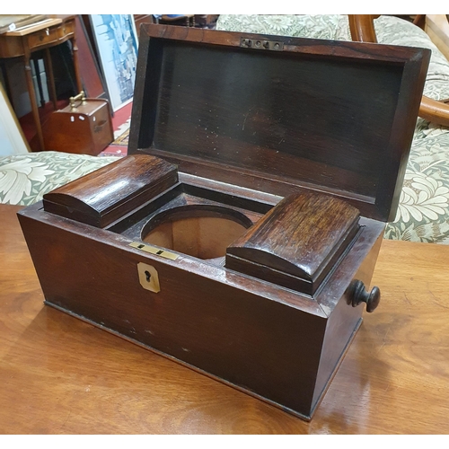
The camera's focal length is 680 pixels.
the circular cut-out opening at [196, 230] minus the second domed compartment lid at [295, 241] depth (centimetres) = 16
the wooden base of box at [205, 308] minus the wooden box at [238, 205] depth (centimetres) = -11
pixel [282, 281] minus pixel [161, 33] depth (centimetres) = -16
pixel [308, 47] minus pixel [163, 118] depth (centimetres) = -11
